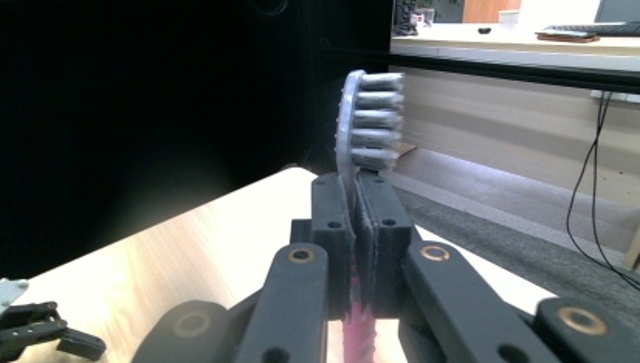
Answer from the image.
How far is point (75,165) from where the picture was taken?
1010 mm.
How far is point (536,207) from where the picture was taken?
1539 mm.
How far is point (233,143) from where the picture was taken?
1322 mm.
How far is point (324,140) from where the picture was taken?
1487 mm.
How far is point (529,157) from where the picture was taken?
1285 mm.
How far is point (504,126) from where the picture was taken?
1311 mm.
